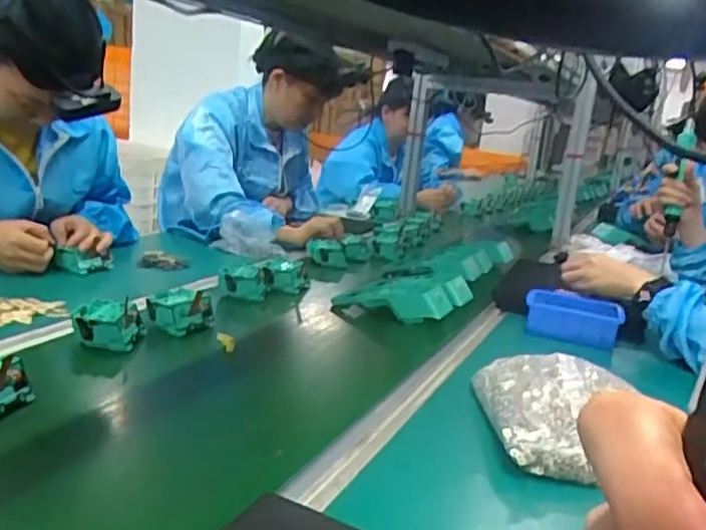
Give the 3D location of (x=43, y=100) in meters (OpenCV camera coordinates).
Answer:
(-0.464, -0.246, 1.005)

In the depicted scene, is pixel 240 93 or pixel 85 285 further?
pixel 240 93

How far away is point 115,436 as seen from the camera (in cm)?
62.0

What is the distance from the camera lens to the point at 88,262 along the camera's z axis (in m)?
1.115

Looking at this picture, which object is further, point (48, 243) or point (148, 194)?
point (148, 194)

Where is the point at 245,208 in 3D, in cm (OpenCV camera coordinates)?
(-22.1, -11.6, 137.4)

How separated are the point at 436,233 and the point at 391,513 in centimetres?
131.4

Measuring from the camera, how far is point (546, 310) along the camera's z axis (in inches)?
41.76

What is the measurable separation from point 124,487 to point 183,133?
1.067 m

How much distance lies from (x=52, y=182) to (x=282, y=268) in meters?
0.434

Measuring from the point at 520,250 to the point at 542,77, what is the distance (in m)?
0.543

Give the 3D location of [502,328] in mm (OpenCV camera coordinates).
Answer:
(239, 101, 1067)

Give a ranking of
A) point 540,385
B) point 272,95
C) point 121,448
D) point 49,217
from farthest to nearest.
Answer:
point 272,95 > point 49,217 > point 540,385 > point 121,448

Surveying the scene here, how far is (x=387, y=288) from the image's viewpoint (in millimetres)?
1152

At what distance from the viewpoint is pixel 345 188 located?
2262 millimetres

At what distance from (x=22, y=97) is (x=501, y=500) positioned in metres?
0.903

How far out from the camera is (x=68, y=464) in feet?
1.908

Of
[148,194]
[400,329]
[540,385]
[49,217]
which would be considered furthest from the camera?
[148,194]

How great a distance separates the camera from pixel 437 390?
81.6 cm

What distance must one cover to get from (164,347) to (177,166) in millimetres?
776

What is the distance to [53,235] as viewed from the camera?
1.110 m

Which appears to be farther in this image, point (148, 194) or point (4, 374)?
point (148, 194)

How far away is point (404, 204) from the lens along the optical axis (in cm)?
211.8
